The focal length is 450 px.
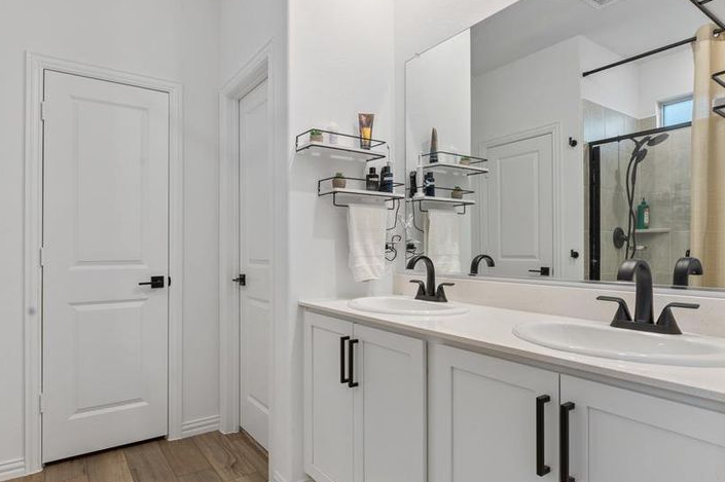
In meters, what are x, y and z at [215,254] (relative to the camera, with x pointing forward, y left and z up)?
(2.74, 0.92, -0.08)

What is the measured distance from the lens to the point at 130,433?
2396mm

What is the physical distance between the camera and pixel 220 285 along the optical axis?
8.94ft

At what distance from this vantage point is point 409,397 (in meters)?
1.42

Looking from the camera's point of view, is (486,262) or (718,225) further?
(486,262)

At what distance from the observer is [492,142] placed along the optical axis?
75.7 inches

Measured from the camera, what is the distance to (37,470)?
210 centimetres

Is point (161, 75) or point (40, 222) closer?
point (40, 222)

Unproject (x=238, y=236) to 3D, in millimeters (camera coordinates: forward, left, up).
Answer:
(2725, 775, 25)

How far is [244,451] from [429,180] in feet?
5.79

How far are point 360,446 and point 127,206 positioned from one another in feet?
5.88

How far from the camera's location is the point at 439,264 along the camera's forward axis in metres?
2.16

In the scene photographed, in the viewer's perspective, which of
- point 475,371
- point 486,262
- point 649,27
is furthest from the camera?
point 486,262

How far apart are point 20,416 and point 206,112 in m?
1.93

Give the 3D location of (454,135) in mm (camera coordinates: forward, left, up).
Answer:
(2108, -413, 485)

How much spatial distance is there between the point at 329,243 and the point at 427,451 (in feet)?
3.40

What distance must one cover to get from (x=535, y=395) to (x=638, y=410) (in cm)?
22

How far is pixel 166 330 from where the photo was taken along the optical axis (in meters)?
2.53

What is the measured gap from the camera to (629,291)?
1.48 m

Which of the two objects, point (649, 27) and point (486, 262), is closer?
point (649, 27)

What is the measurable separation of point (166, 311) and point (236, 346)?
0.47 m

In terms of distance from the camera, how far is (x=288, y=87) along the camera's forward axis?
6.57ft

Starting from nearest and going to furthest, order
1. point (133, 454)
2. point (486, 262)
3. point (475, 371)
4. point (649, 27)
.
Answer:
point (475, 371)
point (649, 27)
point (486, 262)
point (133, 454)
